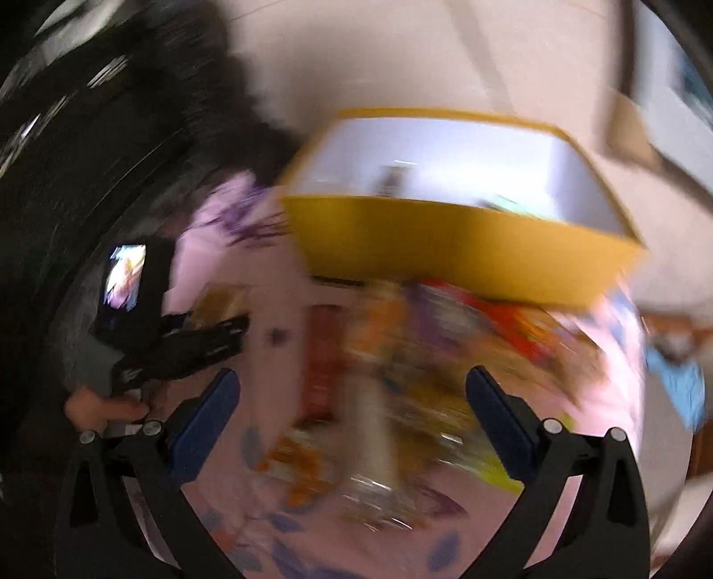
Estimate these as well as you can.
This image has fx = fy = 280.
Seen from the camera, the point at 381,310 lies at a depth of 21.7 cm.
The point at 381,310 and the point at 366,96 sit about 34.1 cm from each other.
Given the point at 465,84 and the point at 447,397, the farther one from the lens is the point at 465,84.
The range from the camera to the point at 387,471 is 15.7 cm.
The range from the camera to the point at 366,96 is 34.5 cm.
